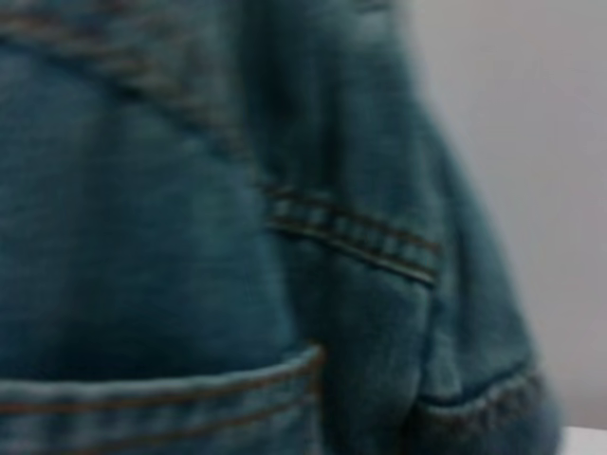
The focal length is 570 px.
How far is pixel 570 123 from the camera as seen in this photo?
314 millimetres

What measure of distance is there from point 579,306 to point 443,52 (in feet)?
0.55

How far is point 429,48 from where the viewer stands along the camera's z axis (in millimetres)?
341

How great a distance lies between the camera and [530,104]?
1.056 feet

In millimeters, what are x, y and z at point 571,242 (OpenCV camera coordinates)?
(149, 8, 330)

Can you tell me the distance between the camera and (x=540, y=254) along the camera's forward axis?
340 mm

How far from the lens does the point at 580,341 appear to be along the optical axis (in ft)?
1.12

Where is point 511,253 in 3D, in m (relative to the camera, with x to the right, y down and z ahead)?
(0.122, 0.015, 0.348)

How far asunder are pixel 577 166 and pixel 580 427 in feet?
0.53

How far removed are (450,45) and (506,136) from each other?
62 mm

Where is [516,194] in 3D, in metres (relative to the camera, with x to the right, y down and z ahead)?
(0.121, -0.020, 0.338)

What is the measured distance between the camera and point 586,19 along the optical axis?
11.78 inches

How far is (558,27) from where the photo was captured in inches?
12.05

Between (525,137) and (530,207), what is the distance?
0.132 ft

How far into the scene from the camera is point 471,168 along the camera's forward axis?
13.64 inches

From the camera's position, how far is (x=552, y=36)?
1.012 ft

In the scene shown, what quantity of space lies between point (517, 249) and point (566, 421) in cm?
11.2

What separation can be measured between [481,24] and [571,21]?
4.6 cm
